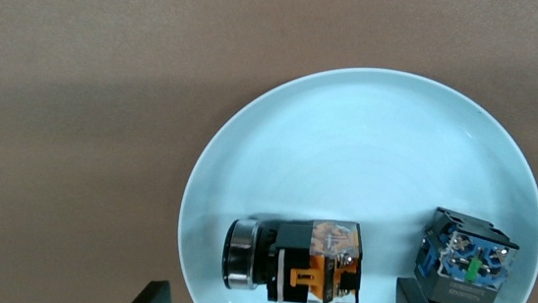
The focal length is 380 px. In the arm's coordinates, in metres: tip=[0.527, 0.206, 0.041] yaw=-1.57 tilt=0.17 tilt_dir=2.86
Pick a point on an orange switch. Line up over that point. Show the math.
Orange switch: at (300, 261)
Going straight down, the gripper lands at: (289, 269)
Offset right in the picture ≈ 0.005 m
Offset up in the picture ≈ 0.004 m
Picture right, in the arm's axes = (cos(yaw), sin(yaw)) = (cos(-1.57), sin(-1.57)) = (0.001, -1.000)
Picture up, in the arm's axes = (-sin(yaw), cos(yaw)) = (1.000, 0.001)
Move = offset right × picture right + offset up × picture up = 0.005 × (0.001, -1.000) + 0.004 × (1.000, 0.001) = (0.004, -0.005) m
New position = tip + move = (0.527, 0.206) + (0.004, -0.005) = (0.531, 0.201) m
Distance to move = √(0.004² + (-0.005)²) = 0.006 m
Lined up already (within 0.02 m)? 0.006 < 0.02, so yes
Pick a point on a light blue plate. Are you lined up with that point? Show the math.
Light blue plate: at (366, 149)
Going straight down, the gripper lands at: (289, 269)
Offset right in the picture ≈ 0.038 m
Offset up in the picture ≈ 0.048 m
Picture right, in the arm's axes = (cos(yaw), sin(yaw)) = (cos(-1.57), sin(-1.57)) = (0.001, -1.000)
Picture up, in the arm's axes = (-sin(yaw), cos(yaw)) = (1.000, 0.001)
Move = offset right × picture right + offset up × picture up = 0.038 × (0.001, -1.000) + 0.048 × (1.000, 0.001) = (0.048, -0.038) m
New position = tip + move = (0.527, 0.206) + (0.048, -0.038) = (0.575, 0.168) m
Distance to move = √(0.048² + (-0.038)²) = 0.061 m
Lined up (within 0.02 m)? 0.061 ≥ 0.02, so no
